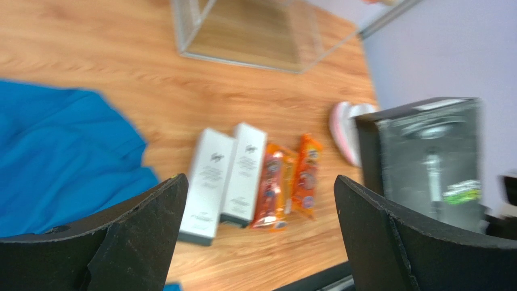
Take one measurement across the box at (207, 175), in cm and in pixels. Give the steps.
Actual size ≈ 17.4 cm
Edge pixels: (194, 242), (217, 131)
Apparent size = sqrt((217 - 194)^2 + (242 - 131)^2) = 113 px
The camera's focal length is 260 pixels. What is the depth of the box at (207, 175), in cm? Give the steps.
Distance from the camera = focal length * actual size / apparent size = 260 * 17.4 / 113 = 40.0 cm
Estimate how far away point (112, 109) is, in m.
0.370
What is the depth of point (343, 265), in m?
0.565
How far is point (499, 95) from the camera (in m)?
0.635
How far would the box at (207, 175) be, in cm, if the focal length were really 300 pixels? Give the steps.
Distance from the camera = focal length * actual size / apparent size = 300 * 17.4 / 113 = 46.2 cm
